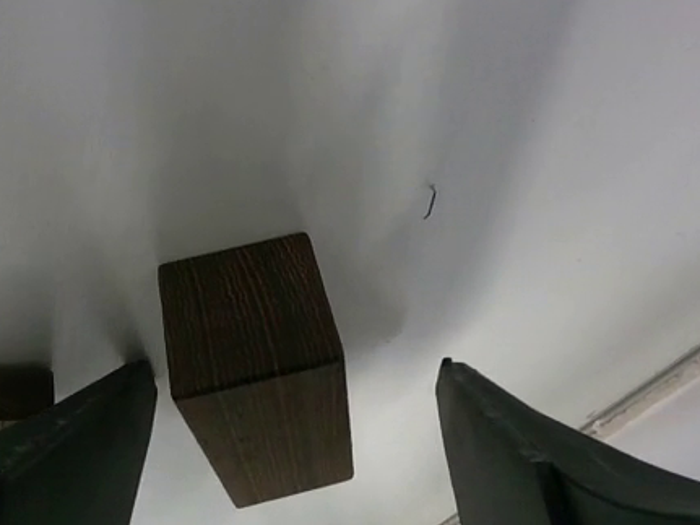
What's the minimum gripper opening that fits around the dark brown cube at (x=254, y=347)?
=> 0.029 m.
